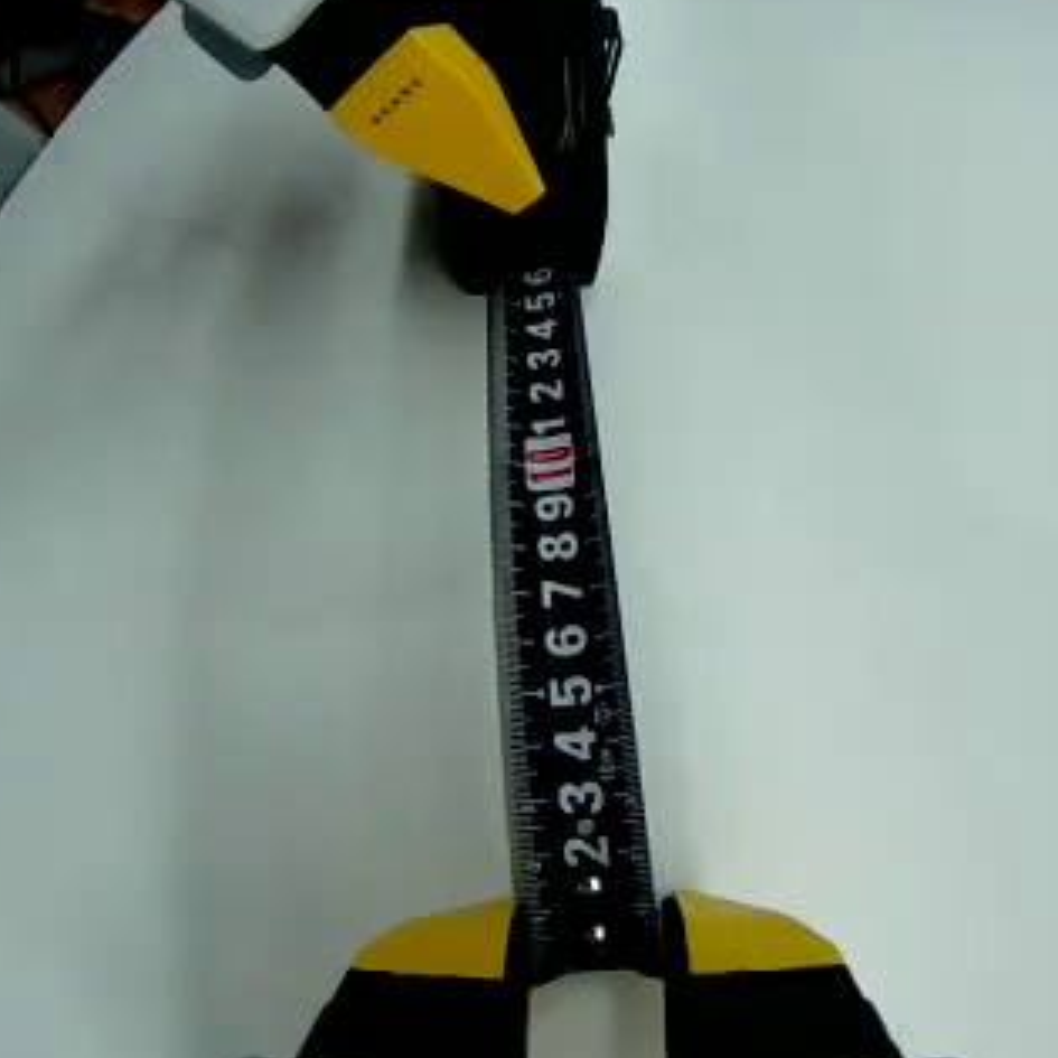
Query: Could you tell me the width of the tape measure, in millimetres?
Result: 23 mm
